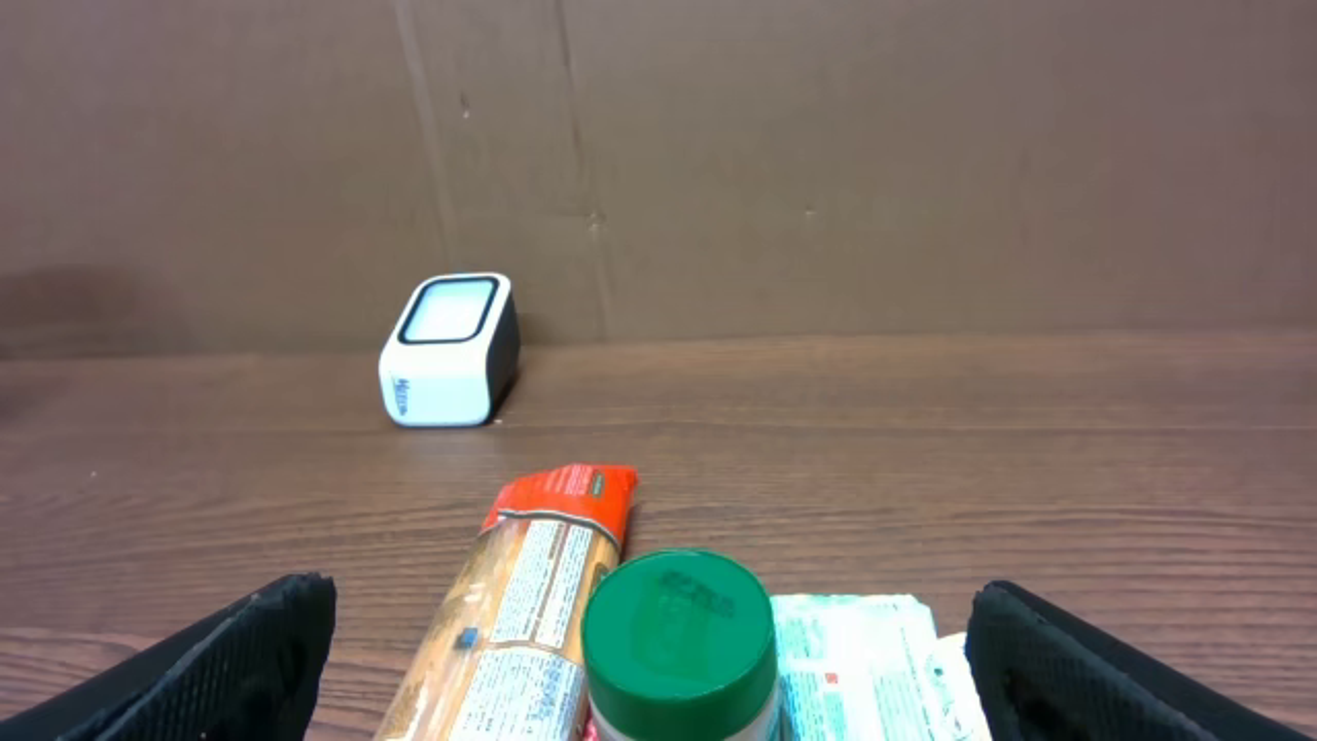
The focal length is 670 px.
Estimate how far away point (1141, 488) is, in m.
0.378
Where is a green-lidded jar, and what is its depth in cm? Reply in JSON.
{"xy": [680, 641], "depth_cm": 21.3}
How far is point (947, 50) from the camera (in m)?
0.499
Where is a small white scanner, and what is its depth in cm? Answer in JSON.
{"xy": [449, 353], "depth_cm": 51.1}
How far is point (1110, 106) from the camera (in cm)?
49.6
